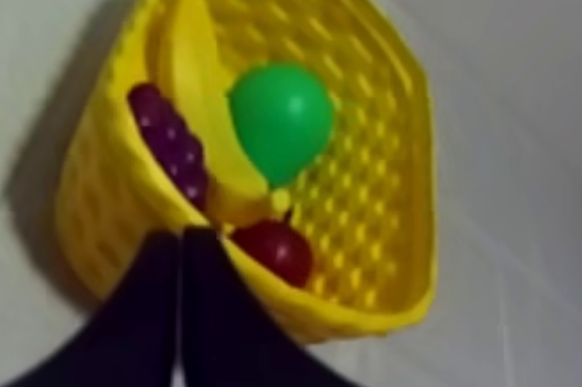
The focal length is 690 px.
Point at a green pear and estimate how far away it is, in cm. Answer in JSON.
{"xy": [281, 118], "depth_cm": 38.6}
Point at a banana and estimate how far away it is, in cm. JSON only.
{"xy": [196, 77], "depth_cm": 37.4}
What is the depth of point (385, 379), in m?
0.392
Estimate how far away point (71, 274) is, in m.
0.306
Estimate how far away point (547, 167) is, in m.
0.719
